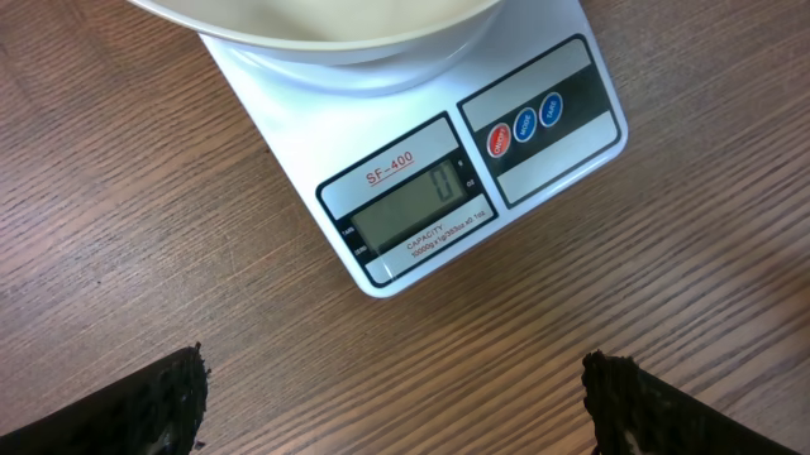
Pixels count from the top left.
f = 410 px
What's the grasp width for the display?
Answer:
0.7 inches
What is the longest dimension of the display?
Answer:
2.0 inches
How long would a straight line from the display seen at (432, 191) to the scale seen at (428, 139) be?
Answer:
0.9 inches
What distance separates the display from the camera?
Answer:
7.4 inches
